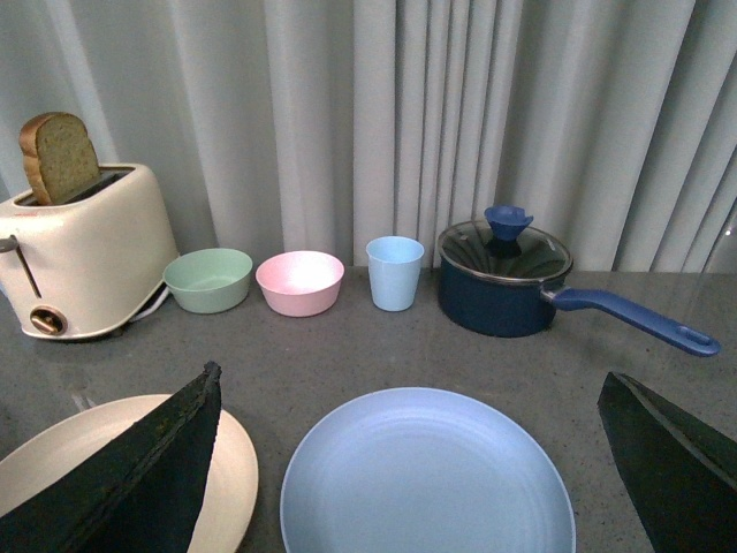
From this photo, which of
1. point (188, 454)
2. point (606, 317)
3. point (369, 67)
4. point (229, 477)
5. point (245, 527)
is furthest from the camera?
point (606, 317)

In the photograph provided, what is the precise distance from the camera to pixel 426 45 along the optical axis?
545mm

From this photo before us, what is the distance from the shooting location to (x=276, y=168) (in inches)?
26.29

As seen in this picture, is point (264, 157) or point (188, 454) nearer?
point (188, 454)

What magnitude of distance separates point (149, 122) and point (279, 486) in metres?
0.53

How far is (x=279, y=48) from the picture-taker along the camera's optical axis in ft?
1.80

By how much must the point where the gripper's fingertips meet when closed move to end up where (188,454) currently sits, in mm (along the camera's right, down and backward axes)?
(-41, 9, 17)

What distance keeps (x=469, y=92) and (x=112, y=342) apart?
53.8 cm

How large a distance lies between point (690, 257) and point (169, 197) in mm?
811

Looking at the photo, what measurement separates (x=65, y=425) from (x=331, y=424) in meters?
0.24

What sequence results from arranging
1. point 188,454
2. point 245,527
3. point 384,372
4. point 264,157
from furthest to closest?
point 264,157 → point 384,372 → point 245,527 → point 188,454

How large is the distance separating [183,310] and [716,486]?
62.0cm

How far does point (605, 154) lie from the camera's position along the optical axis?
63.6 centimetres

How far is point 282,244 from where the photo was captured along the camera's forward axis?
733mm

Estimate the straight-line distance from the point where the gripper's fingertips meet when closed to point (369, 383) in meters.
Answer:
0.41

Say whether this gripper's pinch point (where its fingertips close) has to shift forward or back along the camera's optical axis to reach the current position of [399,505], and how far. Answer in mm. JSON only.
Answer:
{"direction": "forward", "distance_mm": 269}

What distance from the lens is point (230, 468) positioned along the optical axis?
0.38 meters

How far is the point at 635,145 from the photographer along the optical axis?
1.975 feet

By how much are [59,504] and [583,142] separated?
705mm

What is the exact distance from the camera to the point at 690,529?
0.249ft

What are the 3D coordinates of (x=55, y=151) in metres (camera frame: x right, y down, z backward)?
(-0.371, -0.155, -0.538)

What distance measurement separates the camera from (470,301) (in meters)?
0.56

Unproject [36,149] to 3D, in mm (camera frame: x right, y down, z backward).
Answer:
(-375, -150, -512)

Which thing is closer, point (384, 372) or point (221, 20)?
point (384, 372)

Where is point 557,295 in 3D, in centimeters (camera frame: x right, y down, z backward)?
(21.5, 1.5, -52.1)

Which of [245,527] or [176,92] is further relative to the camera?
[176,92]

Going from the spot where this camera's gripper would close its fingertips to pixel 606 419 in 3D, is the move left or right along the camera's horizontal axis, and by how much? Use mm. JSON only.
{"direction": "right", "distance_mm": 43}
